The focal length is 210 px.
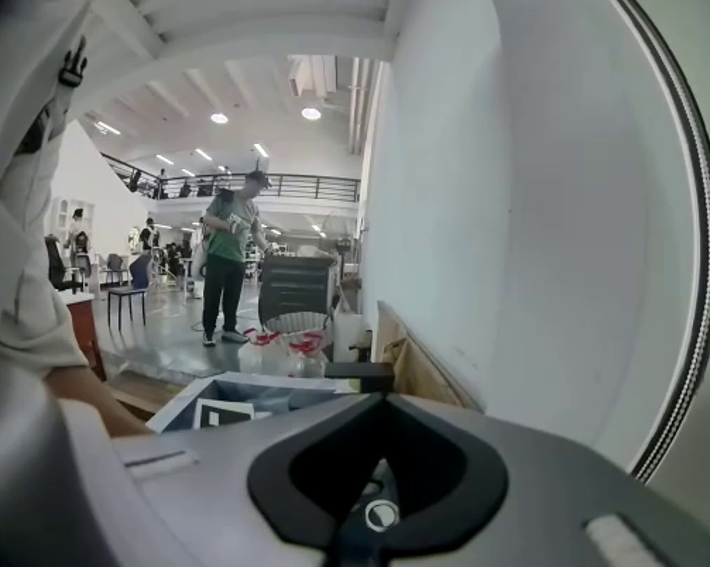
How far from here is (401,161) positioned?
0.69m

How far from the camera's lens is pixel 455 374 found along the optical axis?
244mm

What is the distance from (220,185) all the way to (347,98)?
4.69 m

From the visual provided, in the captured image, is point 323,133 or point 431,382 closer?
point 431,382

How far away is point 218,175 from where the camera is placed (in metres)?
6.03

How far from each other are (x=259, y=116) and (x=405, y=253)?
23.960 ft

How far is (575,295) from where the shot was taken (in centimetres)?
8.6

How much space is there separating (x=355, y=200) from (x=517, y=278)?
641.3 centimetres

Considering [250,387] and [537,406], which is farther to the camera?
[250,387]

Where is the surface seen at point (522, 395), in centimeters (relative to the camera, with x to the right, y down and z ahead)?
(12.0, 8.2, 11.5)

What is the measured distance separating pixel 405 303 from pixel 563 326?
420 millimetres

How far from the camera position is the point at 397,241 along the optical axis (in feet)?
2.22

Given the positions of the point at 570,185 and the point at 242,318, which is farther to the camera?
the point at 242,318

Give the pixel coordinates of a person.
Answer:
(229,261)

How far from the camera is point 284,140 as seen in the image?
551.6 centimetres

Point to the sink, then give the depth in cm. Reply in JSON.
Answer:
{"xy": [235, 397], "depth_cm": 51.5}

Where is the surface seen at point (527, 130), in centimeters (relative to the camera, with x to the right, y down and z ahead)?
(14.1, -13.5, 12.5)

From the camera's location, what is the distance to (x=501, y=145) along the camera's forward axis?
171 mm

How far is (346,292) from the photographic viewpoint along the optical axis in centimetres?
211.5
